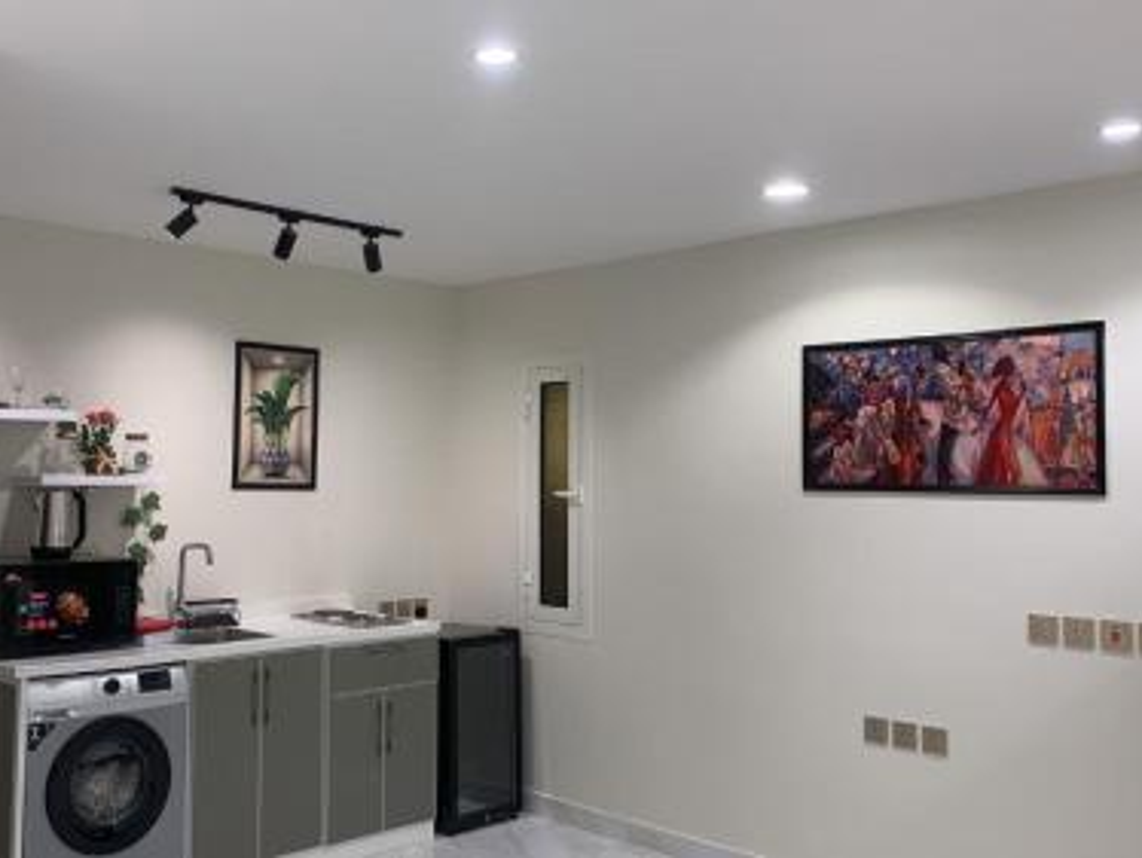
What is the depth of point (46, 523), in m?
4.129
